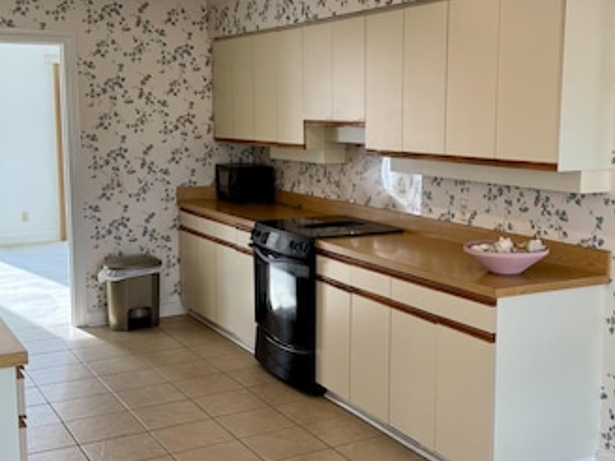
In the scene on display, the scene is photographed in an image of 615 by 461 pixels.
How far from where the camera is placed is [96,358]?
17.0 ft

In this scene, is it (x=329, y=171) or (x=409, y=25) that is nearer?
(x=409, y=25)

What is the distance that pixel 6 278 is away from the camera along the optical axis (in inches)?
305

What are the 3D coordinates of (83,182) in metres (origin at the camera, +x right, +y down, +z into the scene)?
(-1.54, -0.33, 5.79)

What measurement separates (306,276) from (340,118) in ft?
2.98

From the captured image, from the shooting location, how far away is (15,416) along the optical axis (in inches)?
93.6

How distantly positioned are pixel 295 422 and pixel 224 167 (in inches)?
93.0

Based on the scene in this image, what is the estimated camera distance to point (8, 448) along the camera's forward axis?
2372mm

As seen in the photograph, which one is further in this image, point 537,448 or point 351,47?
point 351,47

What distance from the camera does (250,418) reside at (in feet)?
13.6

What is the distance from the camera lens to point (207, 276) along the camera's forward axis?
567 cm

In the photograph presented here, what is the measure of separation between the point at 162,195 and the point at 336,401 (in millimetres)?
2435

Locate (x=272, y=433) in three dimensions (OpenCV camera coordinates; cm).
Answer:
(-16, 97, 394)

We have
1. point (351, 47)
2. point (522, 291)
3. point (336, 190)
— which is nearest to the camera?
point (522, 291)

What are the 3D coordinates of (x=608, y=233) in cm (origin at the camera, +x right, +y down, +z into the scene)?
(123, 1, 329)

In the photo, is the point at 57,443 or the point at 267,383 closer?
the point at 57,443

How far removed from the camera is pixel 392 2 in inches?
158

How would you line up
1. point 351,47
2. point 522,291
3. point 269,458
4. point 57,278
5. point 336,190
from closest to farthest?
1. point 522,291
2. point 269,458
3. point 351,47
4. point 336,190
5. point 57,278

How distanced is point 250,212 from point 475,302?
98.6 inches

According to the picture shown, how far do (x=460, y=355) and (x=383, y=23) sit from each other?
174cm

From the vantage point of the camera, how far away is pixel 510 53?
129 inches

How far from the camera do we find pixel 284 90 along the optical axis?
16.8 feet

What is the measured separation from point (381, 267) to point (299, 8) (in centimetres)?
198
